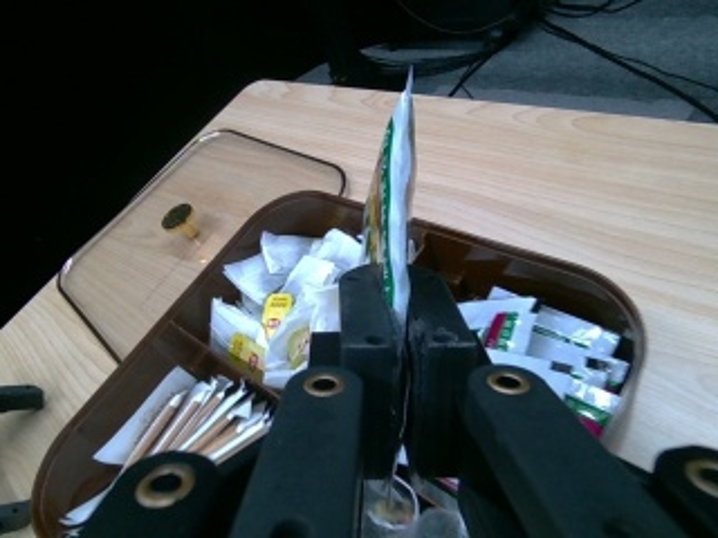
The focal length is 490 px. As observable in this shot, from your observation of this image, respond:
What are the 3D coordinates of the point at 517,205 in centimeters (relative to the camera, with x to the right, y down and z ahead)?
(11.2, -4.6, 34.9)

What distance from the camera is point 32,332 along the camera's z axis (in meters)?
0.453

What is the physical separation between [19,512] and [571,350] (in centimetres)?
35.3

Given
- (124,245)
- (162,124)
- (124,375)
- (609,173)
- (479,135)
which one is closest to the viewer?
(124,375)

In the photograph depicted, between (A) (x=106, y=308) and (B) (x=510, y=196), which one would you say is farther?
(A) (x=106, y=308)

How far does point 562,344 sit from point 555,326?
0.012m

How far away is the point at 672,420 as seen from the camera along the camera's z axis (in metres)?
0.238

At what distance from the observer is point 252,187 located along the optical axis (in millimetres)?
470

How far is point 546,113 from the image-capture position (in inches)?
15.57

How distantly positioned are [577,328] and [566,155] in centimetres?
16.9

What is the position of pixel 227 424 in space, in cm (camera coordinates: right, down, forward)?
(-7.4, 8.8, 27.3)

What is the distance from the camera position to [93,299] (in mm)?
449

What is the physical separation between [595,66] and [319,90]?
3.876ft

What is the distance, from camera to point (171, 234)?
0.469 metres

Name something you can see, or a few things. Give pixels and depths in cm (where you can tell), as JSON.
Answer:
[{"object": "brown box", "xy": [544, 274], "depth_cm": 25.0}, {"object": "sachet", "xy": [393, 211]}]

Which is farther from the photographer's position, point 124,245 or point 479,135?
point 124,245

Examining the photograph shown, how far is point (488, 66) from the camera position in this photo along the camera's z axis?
1.575m

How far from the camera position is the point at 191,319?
323 millimetres
